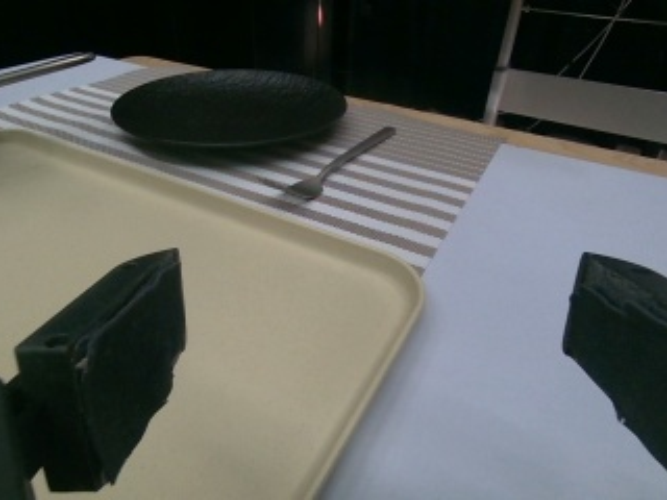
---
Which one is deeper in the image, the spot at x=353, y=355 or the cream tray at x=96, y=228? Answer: I'd go with the cream tray at x=96, y=228.
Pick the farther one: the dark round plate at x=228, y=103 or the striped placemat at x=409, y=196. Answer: The dark round plate is the more distant one.
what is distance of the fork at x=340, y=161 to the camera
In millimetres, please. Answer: Its depth is about 360 millimetres.
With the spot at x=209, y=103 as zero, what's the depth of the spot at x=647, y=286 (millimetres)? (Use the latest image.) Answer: Roughly -371 millimetres.
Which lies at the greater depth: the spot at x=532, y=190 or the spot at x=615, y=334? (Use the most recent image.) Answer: The spot at x=532, y=190 is deeper.
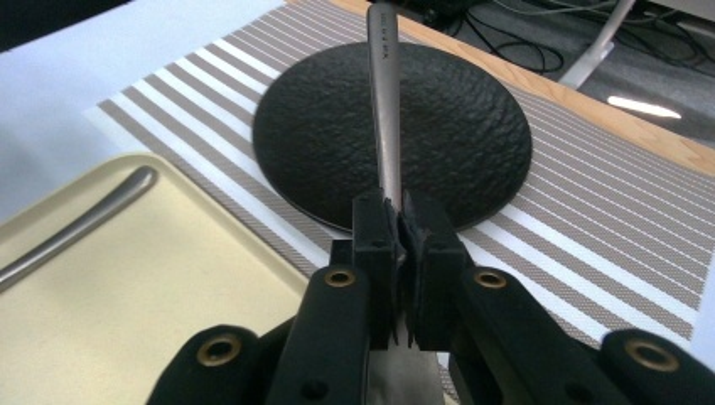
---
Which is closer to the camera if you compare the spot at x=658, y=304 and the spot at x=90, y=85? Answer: The spot at x=658, y=304 is closest.
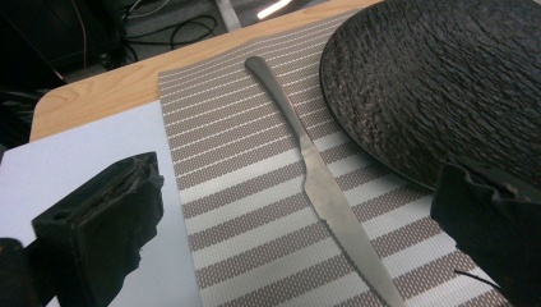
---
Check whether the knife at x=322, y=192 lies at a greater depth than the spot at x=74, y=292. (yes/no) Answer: Yes
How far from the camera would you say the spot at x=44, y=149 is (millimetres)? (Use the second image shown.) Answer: Close to 284 millimetres.
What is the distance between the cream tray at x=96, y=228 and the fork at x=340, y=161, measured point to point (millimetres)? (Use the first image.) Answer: 182 millimetres
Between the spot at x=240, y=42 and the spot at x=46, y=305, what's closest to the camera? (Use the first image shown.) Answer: Looks like the spot at x=46, y=305.
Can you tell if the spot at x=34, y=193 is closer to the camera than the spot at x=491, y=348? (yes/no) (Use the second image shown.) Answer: No
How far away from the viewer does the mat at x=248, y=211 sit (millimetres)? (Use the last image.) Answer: It's about 180 millimetres away.
